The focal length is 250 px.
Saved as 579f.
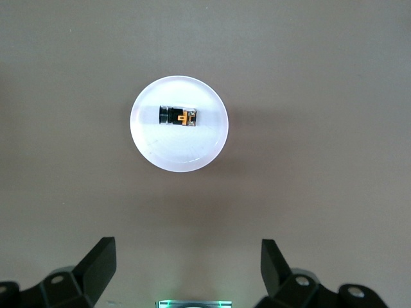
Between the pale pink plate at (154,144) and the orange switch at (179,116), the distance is 9.1 cm.
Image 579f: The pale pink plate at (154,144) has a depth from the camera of 49.7 cm.
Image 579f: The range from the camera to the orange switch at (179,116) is 44.3 cm.
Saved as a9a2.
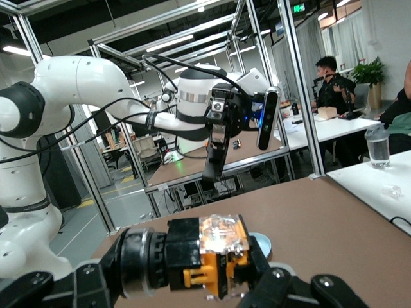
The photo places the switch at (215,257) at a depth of 11.5 cm.
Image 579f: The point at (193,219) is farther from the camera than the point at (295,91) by 8.3 cm.
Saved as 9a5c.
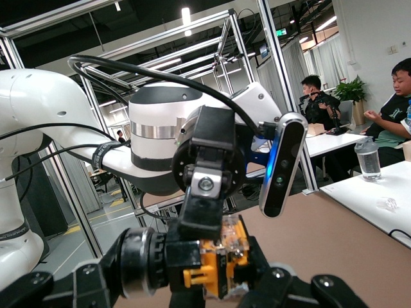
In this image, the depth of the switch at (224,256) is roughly 11.4 cm.
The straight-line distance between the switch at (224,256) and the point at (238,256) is 0.7 cm.
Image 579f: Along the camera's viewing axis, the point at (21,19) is 42.4 cm out.
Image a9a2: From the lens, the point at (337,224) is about 86.0 cm away.
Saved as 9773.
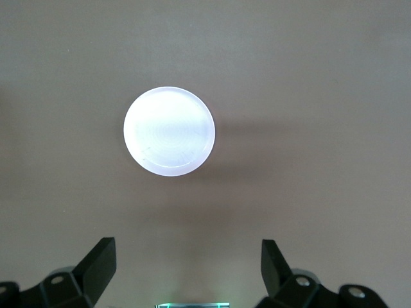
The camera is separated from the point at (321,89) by 50.4 cm.
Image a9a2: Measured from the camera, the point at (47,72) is 48.6 cm away.
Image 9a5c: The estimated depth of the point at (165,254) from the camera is 11.9 cm.
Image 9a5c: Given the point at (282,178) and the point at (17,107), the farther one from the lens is the point at (17,107).
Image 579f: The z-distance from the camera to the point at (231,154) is 50.7 cm.
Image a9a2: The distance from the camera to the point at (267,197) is 121.3 cm.
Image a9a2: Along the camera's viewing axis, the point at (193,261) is 11.6 cm out.
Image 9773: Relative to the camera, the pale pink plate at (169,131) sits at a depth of 52.0 cm.
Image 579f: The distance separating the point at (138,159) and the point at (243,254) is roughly 32.8 cm.
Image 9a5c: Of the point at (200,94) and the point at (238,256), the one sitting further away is the point at (200,94).
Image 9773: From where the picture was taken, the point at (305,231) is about 59.2 cm away.
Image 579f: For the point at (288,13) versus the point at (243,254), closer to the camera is the point at (288,13).
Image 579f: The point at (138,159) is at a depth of 50.8 cm.
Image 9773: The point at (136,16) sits 46.1 cm from the camera.
